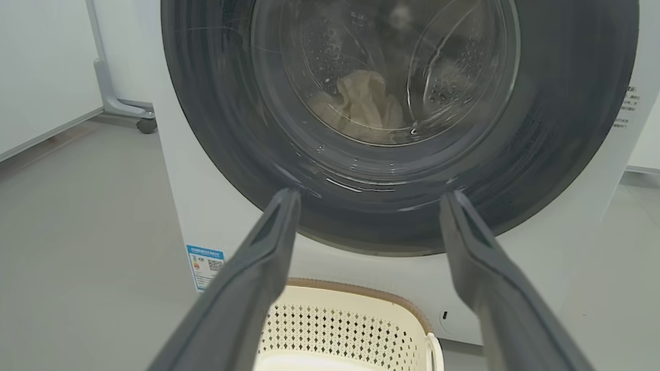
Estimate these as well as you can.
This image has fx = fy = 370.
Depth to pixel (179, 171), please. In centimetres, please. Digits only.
53.6
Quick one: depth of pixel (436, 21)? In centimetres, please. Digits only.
37.5
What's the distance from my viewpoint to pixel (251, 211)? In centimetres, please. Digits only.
54.5
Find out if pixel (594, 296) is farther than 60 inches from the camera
No
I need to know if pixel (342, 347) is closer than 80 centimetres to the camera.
Yes
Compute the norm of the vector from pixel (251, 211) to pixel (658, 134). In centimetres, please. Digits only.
112.3
